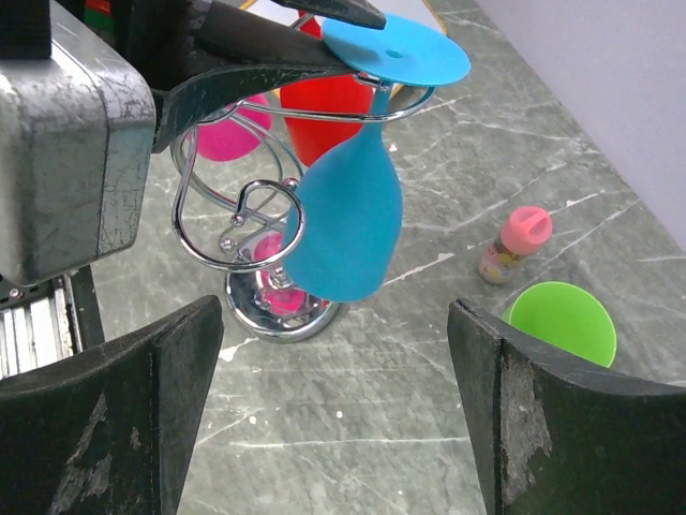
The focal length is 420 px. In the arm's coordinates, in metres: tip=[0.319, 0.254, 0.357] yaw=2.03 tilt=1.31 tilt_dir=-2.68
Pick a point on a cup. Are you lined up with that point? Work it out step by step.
Cup: at (553, 311)
Going straight down, the gripper lands at: (351, 399)
Gap right in the picture ≈ 0.178 m
Gap up in the picture ≈ 0.062 m
Picture right, in the arm's axes = (cos(yaw), sin(yaw)) = (cos(2.03), sin(2.03)) = (-0.443, 0.896)
Picture up, in the arm's axes = (-sin(yaw), cos(yaw)) = (-0.896, -0.443)
Move = gap right × picture right + gap up × picture up = 0.178 × (-0.443, 0.896) + 0.062 × (-0.896, -0.443) = (-0.134, 0.132) m
Goal = tip + move = (0.319, 0.254) + (-0.134, 0.132) = (0.185, 0.386) m
Length of the move = √((-0.134)² + 0.132²) = 0.188 m
Lined up (within 0.02 m)? 0.188 ≥ 0.02, so no
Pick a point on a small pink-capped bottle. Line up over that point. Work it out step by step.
Small pink-capped bottle: at (527, 230)
Going straight down, the gripper lands at: (351, 399)
Gap right in the picture ≈ 0.169 m
Gap up in the picture ≈ 0.143 m
Picture right, in the arm's axes = (cos(yaw), sin(yaw)) = (cos(2.03), sin(2.03)) = (-0.443, 0.896)
Picture up, in the arm's axes = (-sin(yaw), cos(yaw)) = (-0.896, -0.443)
Move = gap right × picture right + gap up × picture up = 0.169 × (-0.443, 0.896) + 0.143 × (-0.896, -0.443) = (-0.203, 0.088) m
Goal = tip + move = (0.319, 0.254) + (-0.203, 0.088) = (0.116, 0.342) m
Length of the move = √((-0.203)² + 0.088²) = 0.221 m
Lined up to begin with (within 0.02 m)? 0.221 ≥ 0.02, so no
